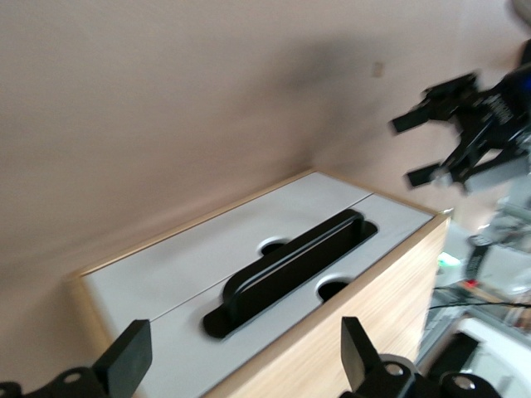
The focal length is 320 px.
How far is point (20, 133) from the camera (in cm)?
25.4
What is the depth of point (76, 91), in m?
0.27
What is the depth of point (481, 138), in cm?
34.7
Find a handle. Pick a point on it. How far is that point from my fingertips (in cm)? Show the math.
Where the fingertips would meet: at (247, 324), depth ≈ 16.4 cm
Handle: at (257, 286), depth ≈ 27.3 cm
Forward = object depth − fingertip depth = 27.3 − 16.4 = 10.9 cm
Right of the fingertips ≈ 0.1 cm
Down from the fingertips ≈ 0.9 cm
Total distance = √(forward² + right² + down²) = √(10.9² + 0.1² + 0.9²) = 10.9 cm
